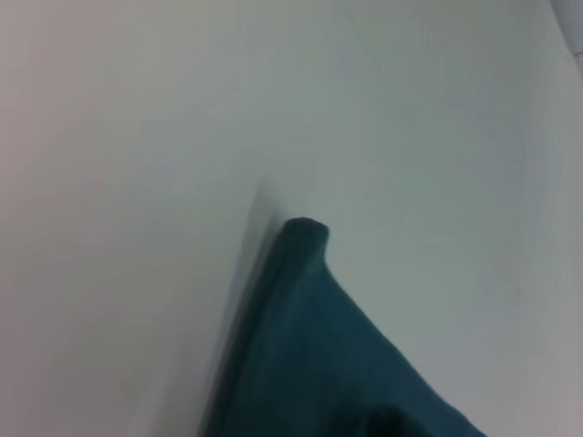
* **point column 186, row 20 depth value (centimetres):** 23.3
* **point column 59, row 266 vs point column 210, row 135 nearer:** point column 59, row 266
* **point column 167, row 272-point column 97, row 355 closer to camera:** point column 97, row 355
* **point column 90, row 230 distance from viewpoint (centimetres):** 17.8
